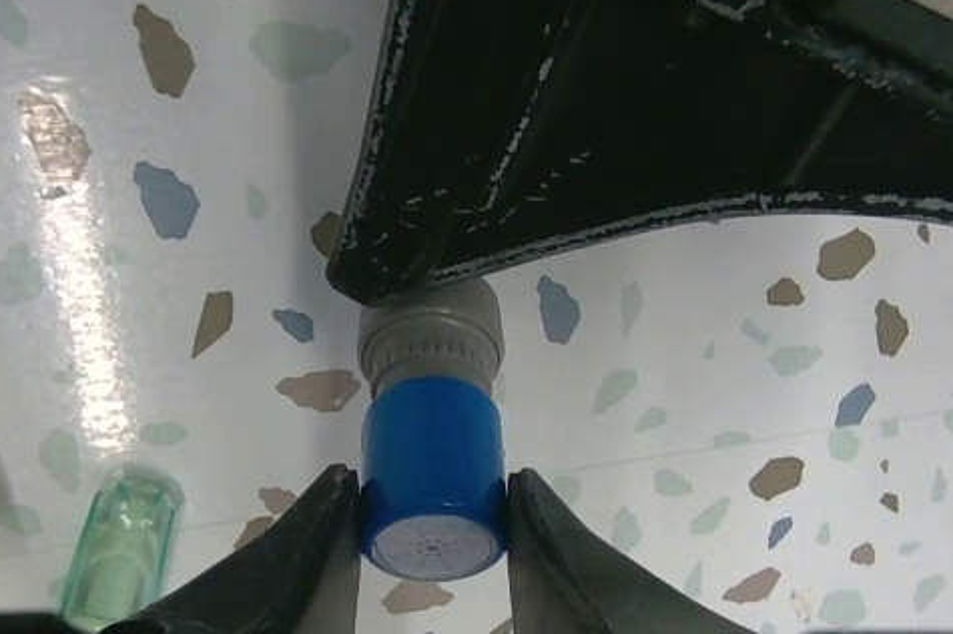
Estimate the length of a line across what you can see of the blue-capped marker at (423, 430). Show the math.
Actual span ≈ 2.6 cm
Edges: (364, 431), (501, 429)
Span in pixels = √((501 − 364)² + (431 − 429)²) = 137 px
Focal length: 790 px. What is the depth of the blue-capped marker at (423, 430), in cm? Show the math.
Depth = focal length × actual span ÷ span in pixels = 790 × 2.6 ÷ 137 = 15.0 cm
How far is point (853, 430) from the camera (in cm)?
25.0
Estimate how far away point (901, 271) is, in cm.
23.4
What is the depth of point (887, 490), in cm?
26.2
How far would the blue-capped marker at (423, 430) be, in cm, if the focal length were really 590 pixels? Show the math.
Depth = focal length × actual span ÷ span in pixels = 590 × 2.6 ÷ 137 = 11.2 cm
